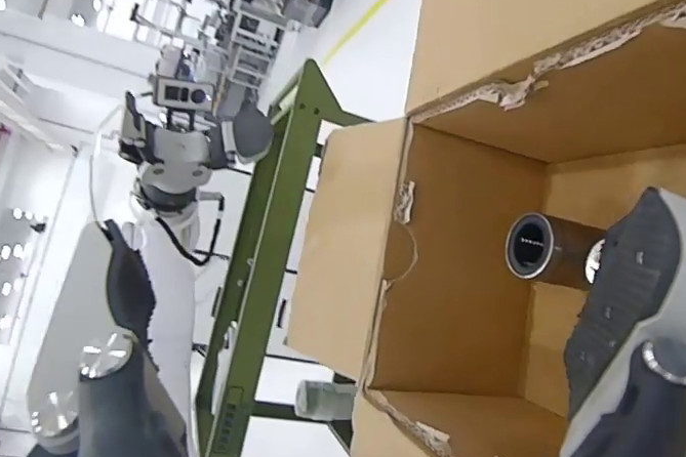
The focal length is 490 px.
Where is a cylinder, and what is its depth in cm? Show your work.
Location: (545, 247)
Opposite edges: (545, 282), (560, 218)
Size in the image = √((560 − 545)² + (282 − 218)²) = 66 px
True size ≈ 4.8 cm
Distance from the camera = focal length × true size / size in the image = 490 × 4.8 / 66 = 35.6 cm
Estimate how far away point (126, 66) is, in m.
5.547
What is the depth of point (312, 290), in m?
0.470
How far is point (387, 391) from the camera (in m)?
0.384
